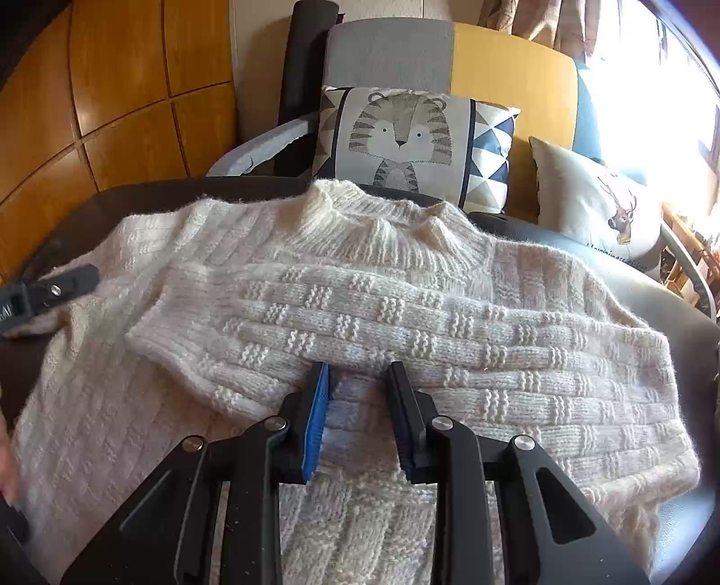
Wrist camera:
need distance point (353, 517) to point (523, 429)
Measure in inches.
3.1
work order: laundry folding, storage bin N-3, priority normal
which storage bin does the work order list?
bin N-3
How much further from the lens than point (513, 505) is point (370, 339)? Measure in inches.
3.1
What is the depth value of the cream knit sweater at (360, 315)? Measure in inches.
5.2
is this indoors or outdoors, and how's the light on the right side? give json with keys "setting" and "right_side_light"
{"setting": "indoors", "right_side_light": "bright"}
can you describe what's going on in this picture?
a black two-jawed gripper is reaching down to a cream knitted garment with a textured pattern, with its sleeve laid across the front. behind it there's a seat with a grey and yellow back and a couple of printed pillows. bright light is coming in from the right, and part of another black tool shows at the left edge.
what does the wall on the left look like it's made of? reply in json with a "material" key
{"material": "wood"}
